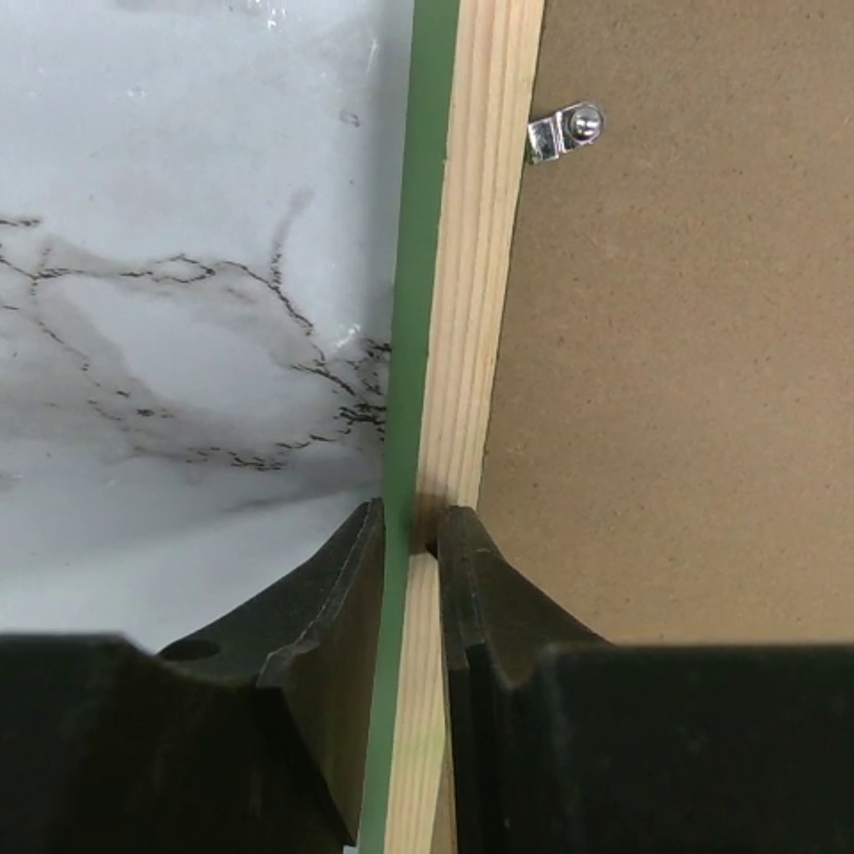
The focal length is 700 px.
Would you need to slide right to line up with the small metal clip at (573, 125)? yes
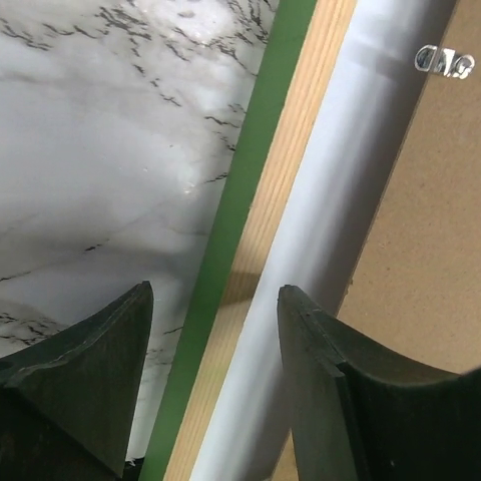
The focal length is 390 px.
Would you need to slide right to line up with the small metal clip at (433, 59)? yes
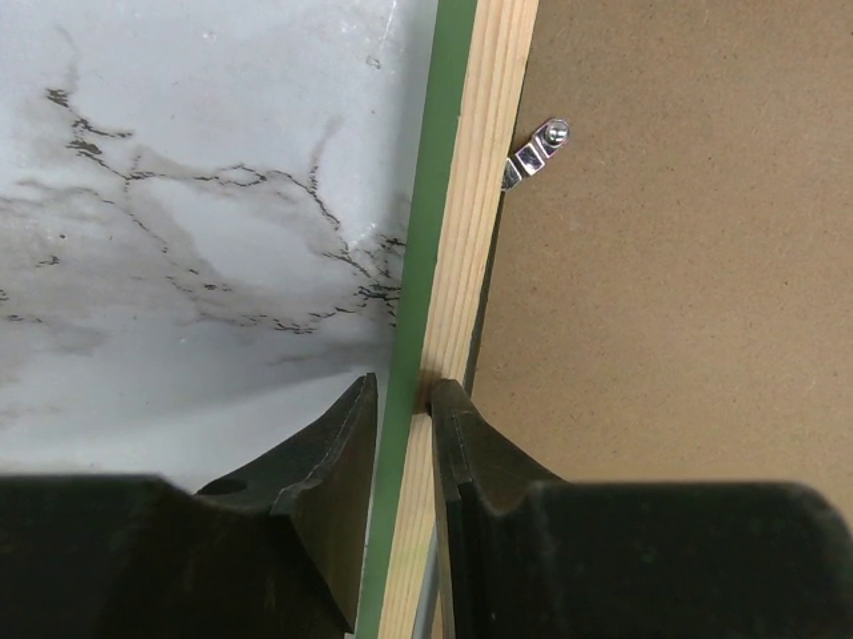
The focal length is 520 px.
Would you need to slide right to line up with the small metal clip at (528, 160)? yes
